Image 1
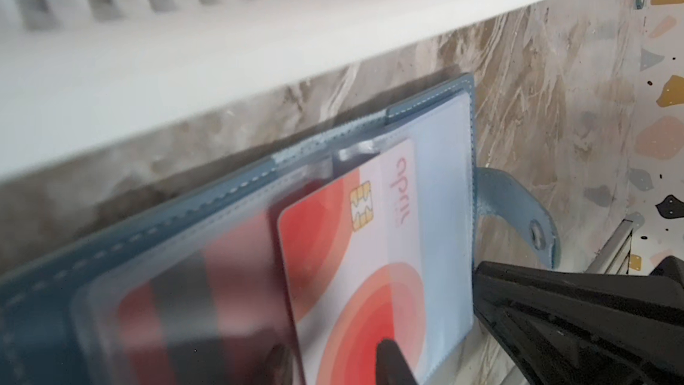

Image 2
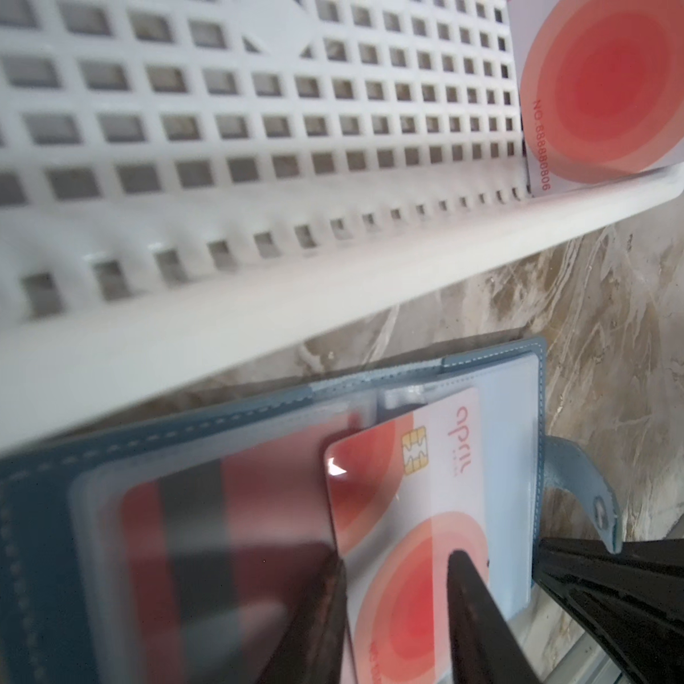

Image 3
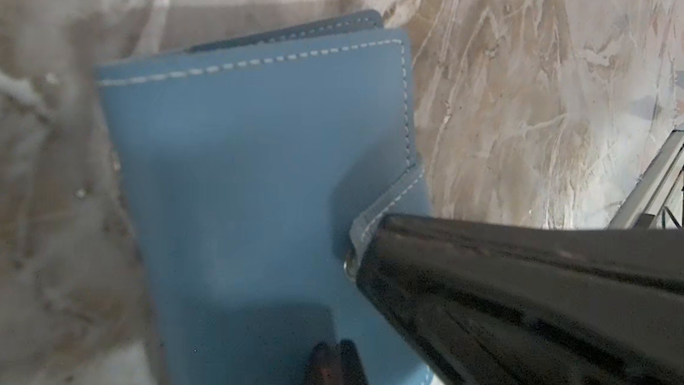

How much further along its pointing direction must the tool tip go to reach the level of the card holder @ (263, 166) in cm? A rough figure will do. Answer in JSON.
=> {"answer_cm": 1}
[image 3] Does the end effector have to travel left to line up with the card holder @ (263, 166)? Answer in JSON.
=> {"answer": true}
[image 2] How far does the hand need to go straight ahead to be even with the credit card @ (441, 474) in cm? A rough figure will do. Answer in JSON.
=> {"answer_cm": 3}
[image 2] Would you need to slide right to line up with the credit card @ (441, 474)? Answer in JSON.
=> {"answer": true}
